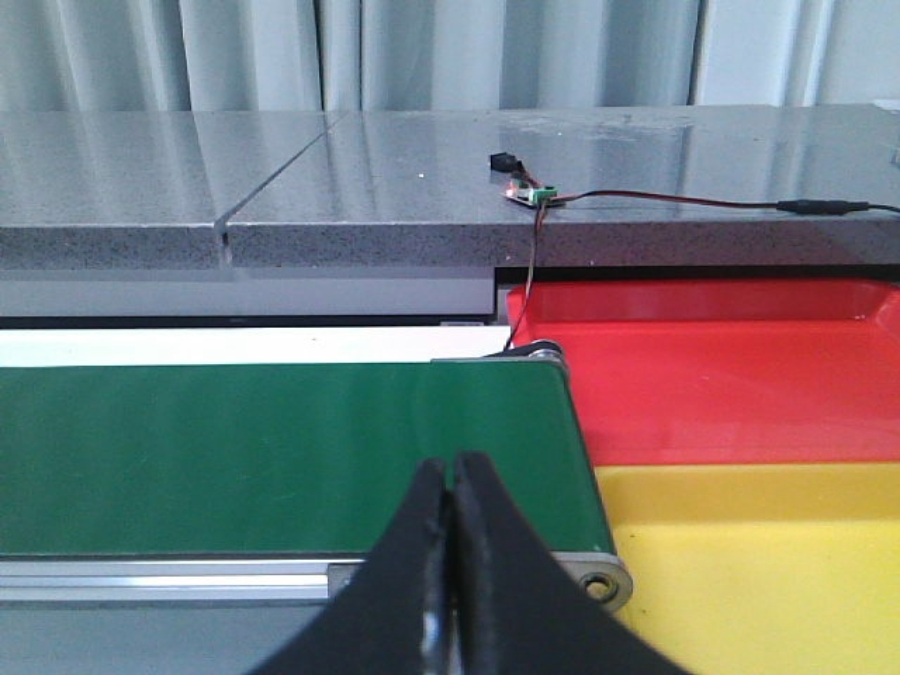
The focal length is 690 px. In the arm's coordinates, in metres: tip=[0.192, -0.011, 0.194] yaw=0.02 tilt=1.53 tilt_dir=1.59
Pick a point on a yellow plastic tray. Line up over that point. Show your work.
Yellow plastic tray: at (764, 566)
Spot straight below the gripper: below the picture
Gap right in the picture ≈ 0.152 m
Gap up in the picture ≈ 0.176 m
Picture right, in the arm's axes = (cos(yaw), sin(yaw)) = (cos(0.02), sin(0.02)) = (1.000, 0.020)
Picture up, in the arm's axes = (-sin(yaw), cos(yaw)) = (-0.020, 1.000)
Move = gap right · picture right + gap up · picture up = 0.152 · (1.000, 0.020) + 0.176 · (-0.020, 1.000) = (0.148, 0.179) m
New position = tip + move = (0.192, -0.011) + (0.148, 0.179) = (0.340, 0.168) m
Distance to move = √(0.148² + 0.179²) = 0.232 m
Lined up already (within 0.02 m)? 0.232 ≥ 0.02, so no
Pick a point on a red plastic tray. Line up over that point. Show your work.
Red plastic tray: at (695, 371)
Spot straight below the gripper: below the picture
Gap right in the picture ≈ 0.180 m
Gap up in the picture ≈ 0.371 m
Picture right, in the arm's axes = (cos(yaw), sin(yaw)) = (cos(0.02), sin(0.02)) = (1.000, 0.020)
Picture up, in the arm's axes = (-sin(yaw), cos(yaw)) = (-0.020, 1.000)
Move = gap right · picture right + gap up · picture up = 0.180 · (1.000, 0.020) + 0.371 · (-0.020, 1.000) = (0.173, 0.375) m
New position = tip + move = (0.192, -0.011) + (0.173, 0.375) = (0.365, 0.364) m
Distance to move = √(0.173² + 0.375²) = 0.413 m
Lined up already (within 0.02 m)? 0.413 ≥ 0.02, so no
